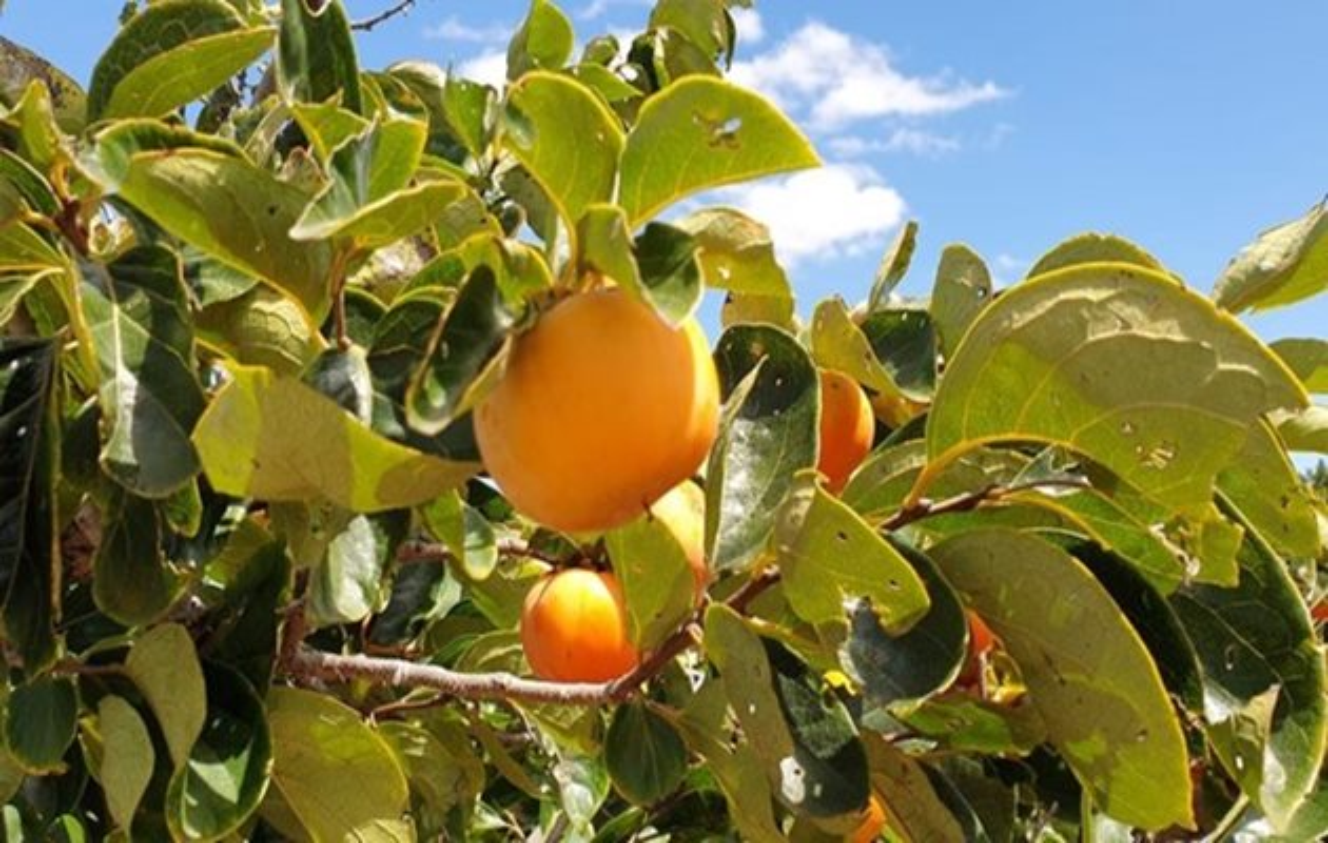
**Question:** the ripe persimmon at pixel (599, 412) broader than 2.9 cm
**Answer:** yes

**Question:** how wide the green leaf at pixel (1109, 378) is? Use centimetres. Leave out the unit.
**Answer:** 5.8

